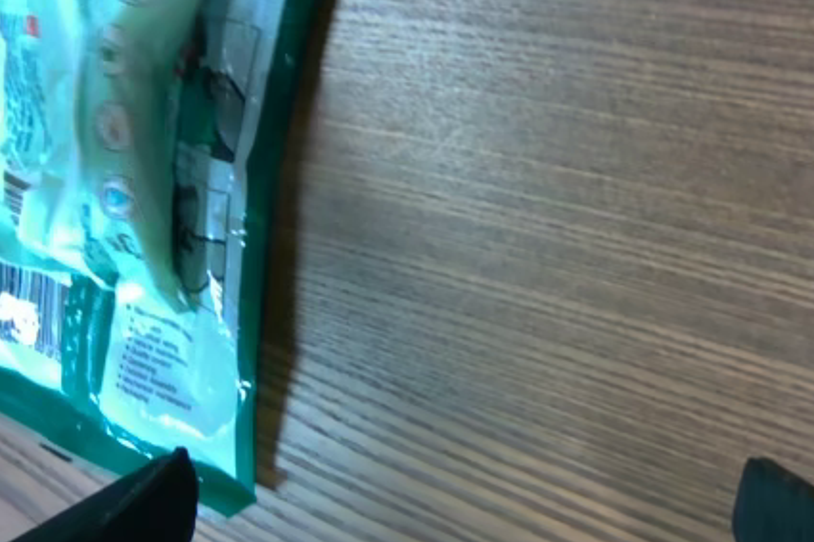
lateral correction for the green packet seen at [115, 368] (cm): 12.3 to the left
lateral correction for the barcode seen at [22, 282] (cm): 16.4 to the left
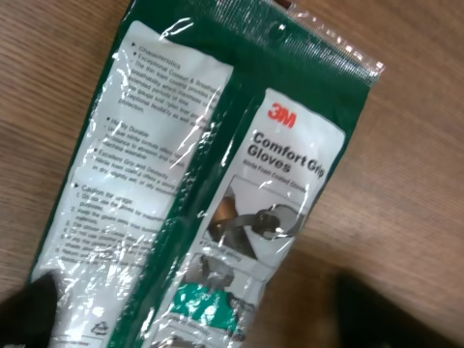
lateral correction for the green packet seen at [233, 86] (cm): 1.8 to the right
